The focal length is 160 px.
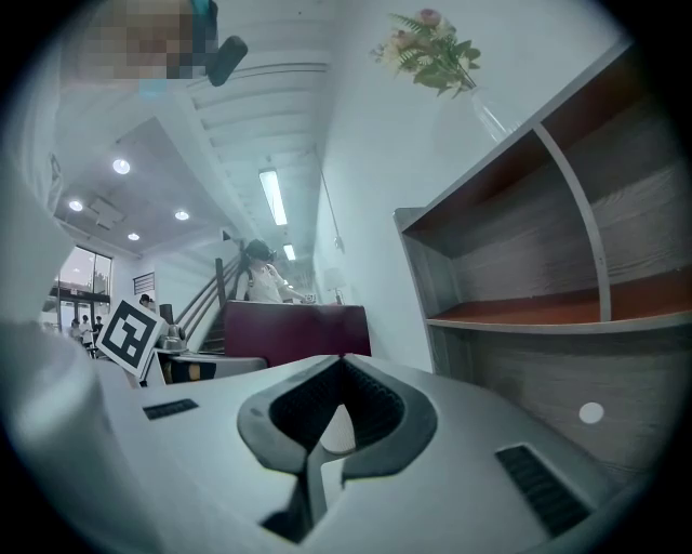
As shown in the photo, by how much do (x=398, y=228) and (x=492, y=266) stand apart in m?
0.22

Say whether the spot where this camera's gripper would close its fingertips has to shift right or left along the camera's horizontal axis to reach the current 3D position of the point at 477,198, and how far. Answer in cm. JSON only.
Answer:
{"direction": "right", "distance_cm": 25.2}

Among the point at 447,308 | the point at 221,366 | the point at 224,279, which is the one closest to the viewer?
the point at 221,366

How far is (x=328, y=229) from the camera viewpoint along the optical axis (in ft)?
5.99

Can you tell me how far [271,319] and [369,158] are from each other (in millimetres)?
795

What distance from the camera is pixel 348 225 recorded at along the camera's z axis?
1160mm

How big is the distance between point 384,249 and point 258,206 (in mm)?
2652

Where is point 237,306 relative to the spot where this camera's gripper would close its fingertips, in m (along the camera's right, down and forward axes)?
(-0.125, -0.015, 0.072)

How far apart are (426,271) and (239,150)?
2.24 meters

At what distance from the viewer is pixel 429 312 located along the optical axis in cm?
34.0

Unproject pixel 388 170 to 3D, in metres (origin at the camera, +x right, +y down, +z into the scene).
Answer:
(0.170, -0.406, 0.557)

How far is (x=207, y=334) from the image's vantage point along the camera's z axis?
334.9 centimetres

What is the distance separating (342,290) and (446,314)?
139.8cm

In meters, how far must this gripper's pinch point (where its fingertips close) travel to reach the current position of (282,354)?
0.10

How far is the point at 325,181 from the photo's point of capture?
151.3cm

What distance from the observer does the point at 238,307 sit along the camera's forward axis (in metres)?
0.18

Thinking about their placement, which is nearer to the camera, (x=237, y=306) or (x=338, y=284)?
(x=237, y=306)

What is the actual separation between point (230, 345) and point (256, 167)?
236.5 cm

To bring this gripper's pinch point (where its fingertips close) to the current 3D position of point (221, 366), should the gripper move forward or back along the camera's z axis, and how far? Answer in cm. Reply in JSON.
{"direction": "forward", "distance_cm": 2.0}

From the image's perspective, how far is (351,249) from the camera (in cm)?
119.2

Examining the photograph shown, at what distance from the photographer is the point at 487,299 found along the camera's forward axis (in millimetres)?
294

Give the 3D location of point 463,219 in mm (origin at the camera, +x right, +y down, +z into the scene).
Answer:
(270, -128, 314)

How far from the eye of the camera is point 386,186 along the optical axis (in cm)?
60.4

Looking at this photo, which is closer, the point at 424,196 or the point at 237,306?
the point at 237,306

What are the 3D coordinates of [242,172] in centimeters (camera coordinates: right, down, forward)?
(-133.2, -134.5, 172.5)

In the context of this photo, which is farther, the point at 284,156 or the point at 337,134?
the point at 284,156

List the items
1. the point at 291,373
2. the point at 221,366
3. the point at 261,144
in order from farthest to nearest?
1. the point at 261,144
2. the point at 221,366
3. the point at 291,373
